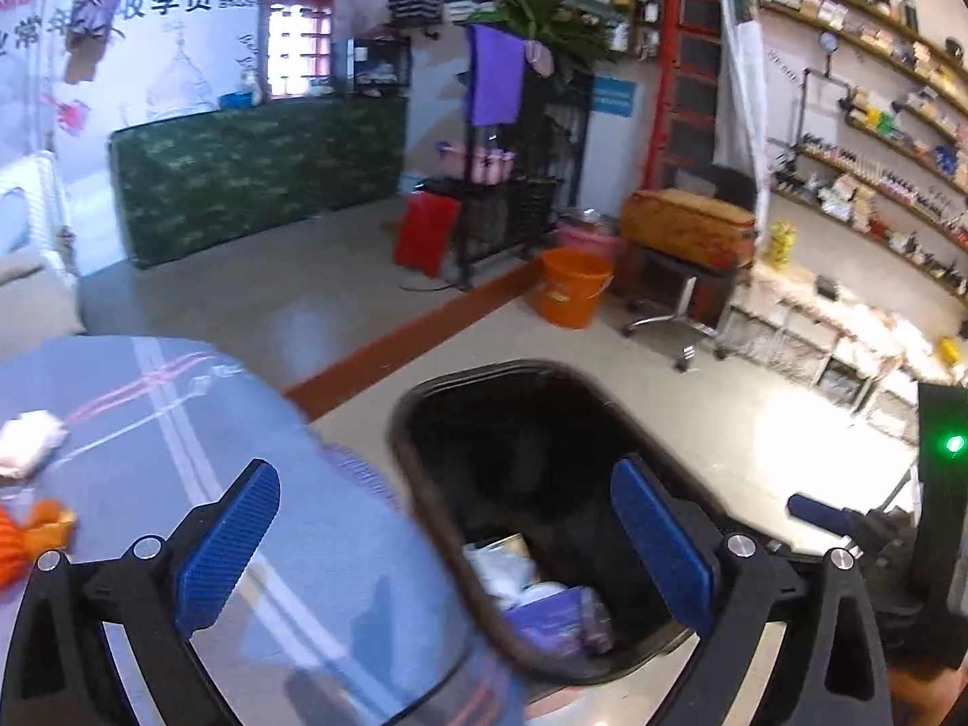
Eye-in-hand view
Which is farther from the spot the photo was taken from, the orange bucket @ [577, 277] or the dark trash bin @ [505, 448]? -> The more distant is the orange bucket.
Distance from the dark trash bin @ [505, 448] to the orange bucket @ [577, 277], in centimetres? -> Best guess: 119.7 centimetres.
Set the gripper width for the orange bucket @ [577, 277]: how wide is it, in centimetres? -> Something like 24.7 centimetres.
